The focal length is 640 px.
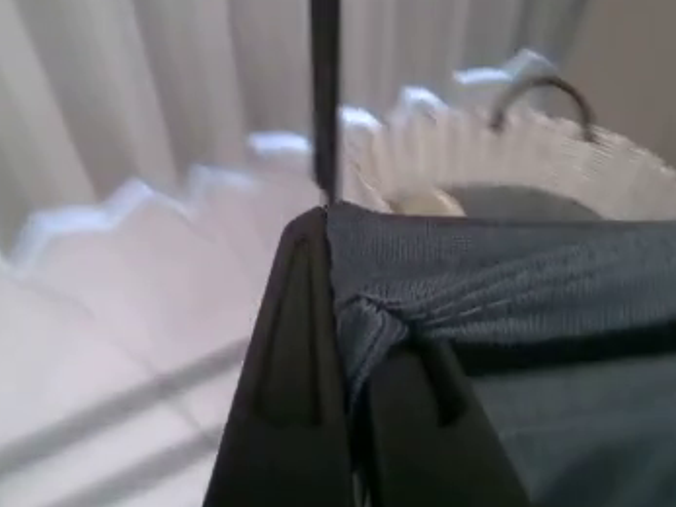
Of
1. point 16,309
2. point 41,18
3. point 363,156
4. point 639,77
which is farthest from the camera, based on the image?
point 639,77

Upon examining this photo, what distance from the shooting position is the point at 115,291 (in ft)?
4.37

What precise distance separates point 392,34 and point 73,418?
1115 millimetres

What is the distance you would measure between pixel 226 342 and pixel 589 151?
737mm

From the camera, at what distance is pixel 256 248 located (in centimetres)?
142.1

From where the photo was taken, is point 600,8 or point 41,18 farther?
point 600,8

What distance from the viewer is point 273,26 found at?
4.553ft

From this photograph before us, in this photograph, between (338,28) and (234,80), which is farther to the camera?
(234,80)

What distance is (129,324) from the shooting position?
127.9 cm

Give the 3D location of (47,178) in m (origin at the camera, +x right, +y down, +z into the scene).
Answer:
(-0.656, -0.169, 1.369)

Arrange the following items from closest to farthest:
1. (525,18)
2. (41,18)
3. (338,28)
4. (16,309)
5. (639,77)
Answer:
1. (338,28)
2. (41,18)
3. (16,309)
4. (639,77)
5. (525,18)

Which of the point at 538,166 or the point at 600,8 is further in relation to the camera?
the point at 600,8

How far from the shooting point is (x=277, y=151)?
1634 mm

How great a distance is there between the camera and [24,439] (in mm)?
1104

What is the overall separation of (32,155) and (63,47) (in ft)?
0.87

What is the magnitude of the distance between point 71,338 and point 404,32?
1.06 metres

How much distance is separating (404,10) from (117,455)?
1.17 metres

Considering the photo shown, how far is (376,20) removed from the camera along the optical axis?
1.50 m

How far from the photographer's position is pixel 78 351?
123.0 cm

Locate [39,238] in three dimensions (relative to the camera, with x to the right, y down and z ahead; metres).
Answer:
(-0.699, -0.034, 1.421)

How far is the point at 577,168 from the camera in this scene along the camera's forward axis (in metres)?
1.01

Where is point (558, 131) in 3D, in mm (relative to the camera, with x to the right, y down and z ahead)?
(328, -183, 979)

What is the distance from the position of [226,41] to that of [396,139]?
1.680 ft
